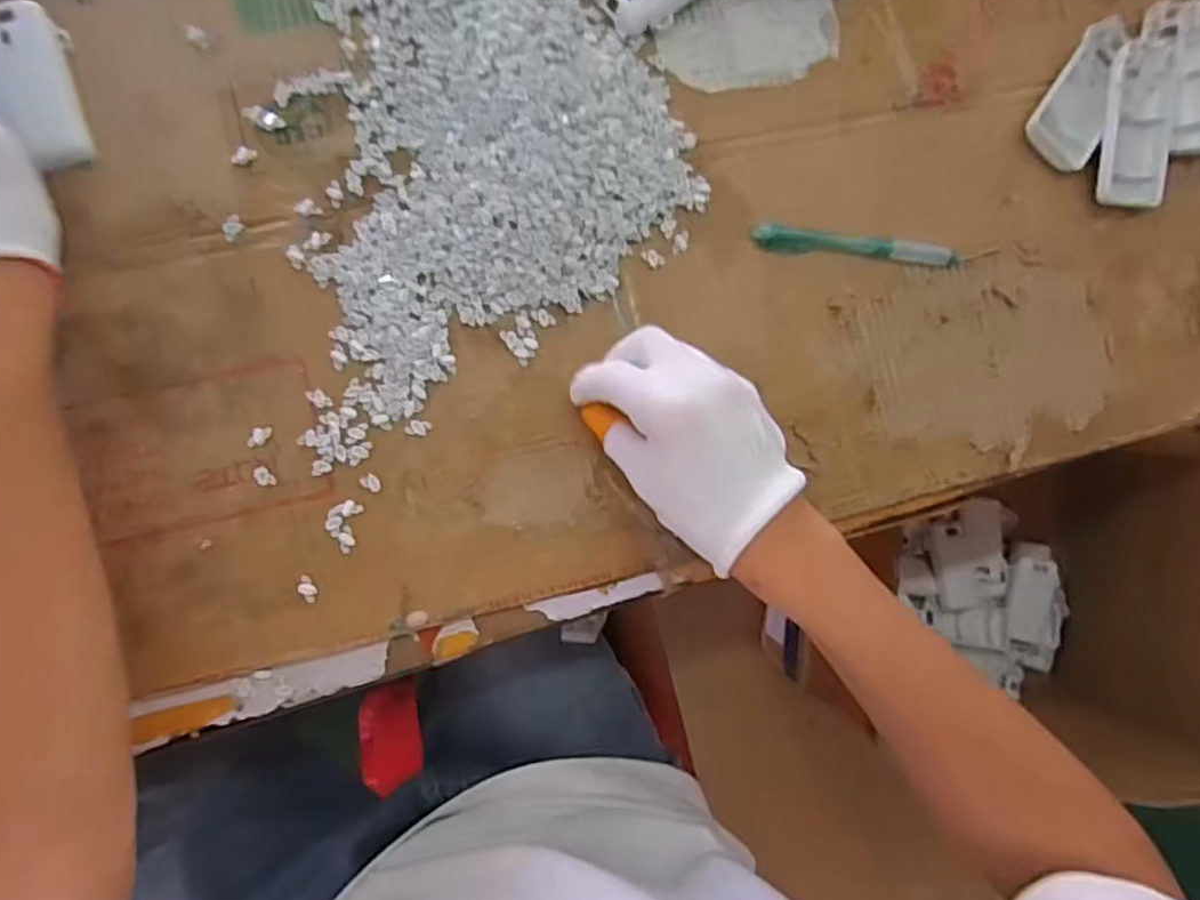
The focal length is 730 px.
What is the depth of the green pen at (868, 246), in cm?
44.0
